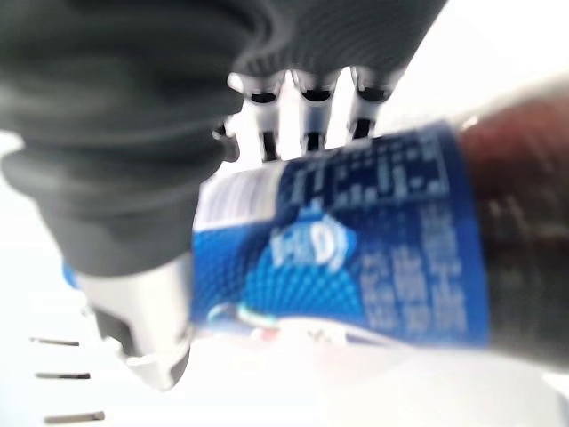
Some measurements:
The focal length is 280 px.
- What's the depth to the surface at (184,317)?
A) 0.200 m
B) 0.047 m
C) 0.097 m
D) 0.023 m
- C
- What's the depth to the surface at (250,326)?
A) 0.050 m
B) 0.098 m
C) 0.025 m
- B
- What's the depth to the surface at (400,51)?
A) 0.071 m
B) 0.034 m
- A
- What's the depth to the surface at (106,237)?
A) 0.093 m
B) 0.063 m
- B
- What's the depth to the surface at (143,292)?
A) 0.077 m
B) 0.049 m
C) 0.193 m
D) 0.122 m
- A
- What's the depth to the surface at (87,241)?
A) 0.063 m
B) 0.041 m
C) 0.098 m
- A
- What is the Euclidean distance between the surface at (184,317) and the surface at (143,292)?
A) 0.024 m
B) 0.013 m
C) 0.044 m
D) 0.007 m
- A
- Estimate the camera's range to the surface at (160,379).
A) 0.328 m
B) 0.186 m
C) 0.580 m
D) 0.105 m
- D
